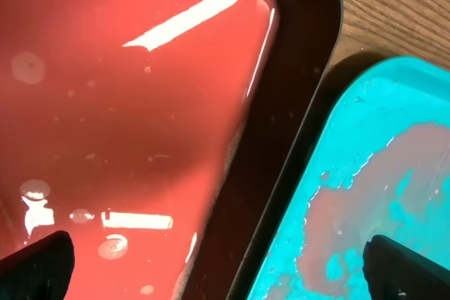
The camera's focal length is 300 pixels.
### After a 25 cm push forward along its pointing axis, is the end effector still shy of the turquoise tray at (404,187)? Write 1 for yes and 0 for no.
0

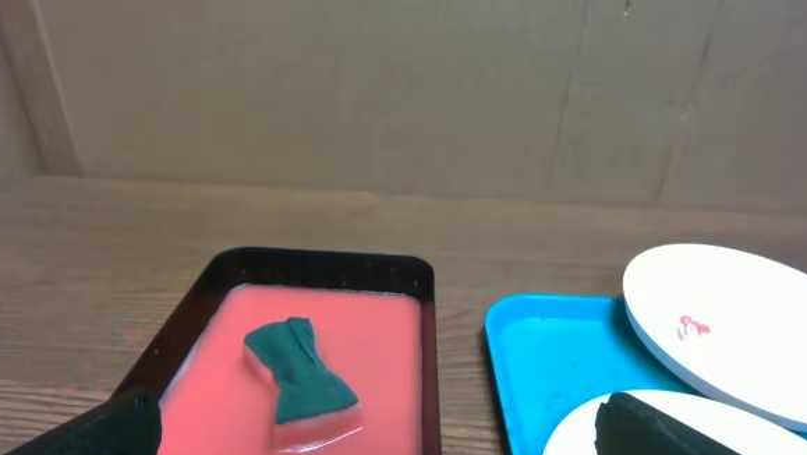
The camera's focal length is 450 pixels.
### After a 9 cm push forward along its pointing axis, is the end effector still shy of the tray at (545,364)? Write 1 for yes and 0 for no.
1

